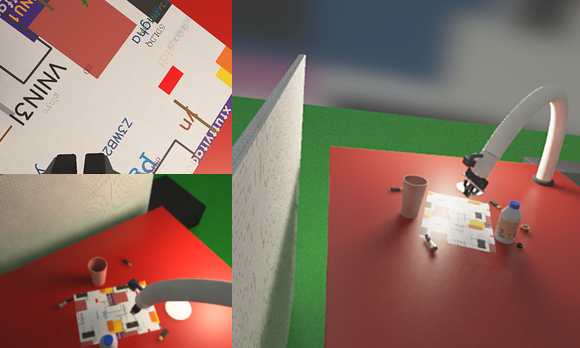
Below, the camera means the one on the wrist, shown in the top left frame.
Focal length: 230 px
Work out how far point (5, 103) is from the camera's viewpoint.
approximately 14.3 cm
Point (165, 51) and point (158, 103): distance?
approximately 3.7 cm
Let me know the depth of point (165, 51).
approximately 16.6 cm
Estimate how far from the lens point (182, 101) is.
approximately 16.5 cm
